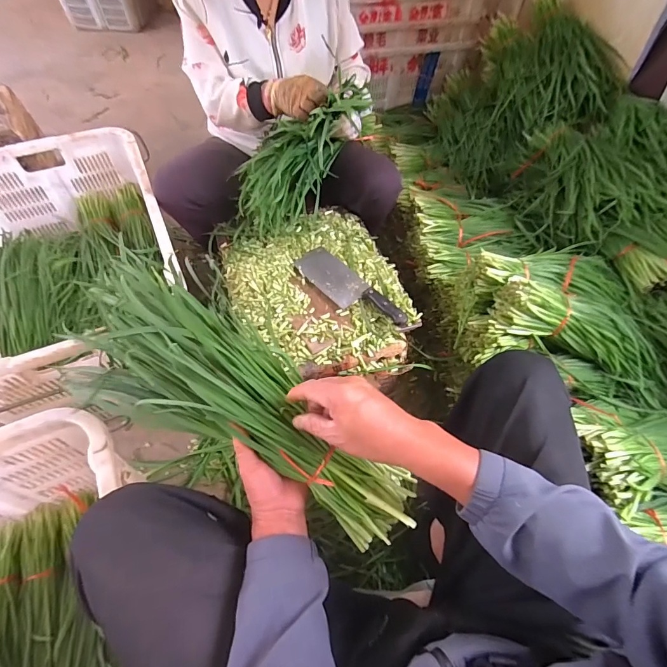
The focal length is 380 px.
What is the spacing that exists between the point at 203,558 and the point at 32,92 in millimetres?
2427

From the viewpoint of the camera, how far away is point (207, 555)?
0.421 metres

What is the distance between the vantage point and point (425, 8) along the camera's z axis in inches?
48.85

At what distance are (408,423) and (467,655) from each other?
213mm

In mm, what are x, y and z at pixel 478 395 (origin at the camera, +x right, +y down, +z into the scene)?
(203, 86, 532)

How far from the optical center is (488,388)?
523 millimetres

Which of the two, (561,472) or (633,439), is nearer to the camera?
(561,472)

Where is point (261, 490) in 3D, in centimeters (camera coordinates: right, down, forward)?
(-8.7, 18.9, 45.7)

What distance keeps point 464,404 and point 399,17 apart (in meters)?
1.342

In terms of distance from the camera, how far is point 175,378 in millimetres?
448

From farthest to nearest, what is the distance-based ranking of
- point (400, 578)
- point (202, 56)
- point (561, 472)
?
1. point (202, 56)
2. point (400, 578)
3. point (561, 472)

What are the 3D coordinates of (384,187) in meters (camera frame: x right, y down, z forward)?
(0.126, -0.360, 0.935)

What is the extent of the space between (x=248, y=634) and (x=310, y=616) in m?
0.064

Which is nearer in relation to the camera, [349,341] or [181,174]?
[349,341]

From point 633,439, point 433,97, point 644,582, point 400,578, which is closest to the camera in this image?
point 644,582

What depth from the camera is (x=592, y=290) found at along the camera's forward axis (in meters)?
0.816

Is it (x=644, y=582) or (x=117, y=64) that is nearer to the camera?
(x=644, y=582)

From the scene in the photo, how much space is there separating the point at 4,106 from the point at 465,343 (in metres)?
1.601

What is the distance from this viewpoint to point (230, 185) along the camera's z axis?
0.970 meters

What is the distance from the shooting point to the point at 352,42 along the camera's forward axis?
0.934 m

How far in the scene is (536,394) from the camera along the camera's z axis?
1.602ft

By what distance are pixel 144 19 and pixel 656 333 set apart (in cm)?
265.8

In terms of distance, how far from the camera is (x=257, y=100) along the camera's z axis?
853 millimetres
